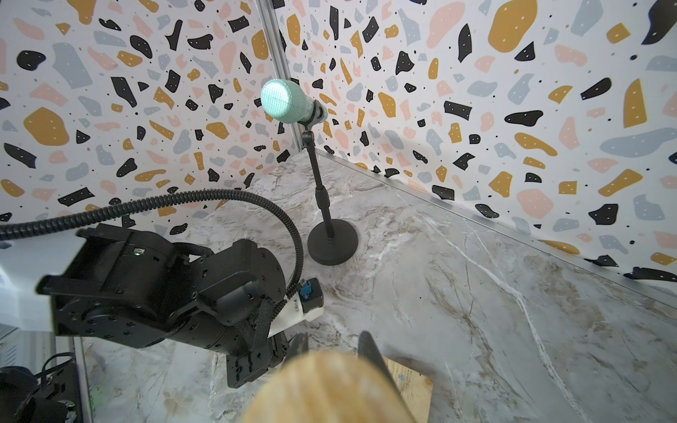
- Find which of the spot at pixel [440, 209] and the spot at pixel [501, 309] lies farther from the camera.
= spot at pixel [440, 209]
- Find which of the spot at pixel [607, 404] and the spot at pixel [508, 171] lies farther from the camera.
= spot at pixel [508, 171]
- Find which of the spot at pixel [508, 264] and the spot at pixel [462, 373] lies farther from the camera.
= spot at pixel [508, 264]
- Where along the depth axis is the spot at pixel [61, 37], counting from the camera? Report lengths in cm. Just the number.
= 43.9
- Distance from the spot at pixel [501, 309] to the spot at pixel [462, 373]? Report lengths in cm. Just the number.
= 12.4
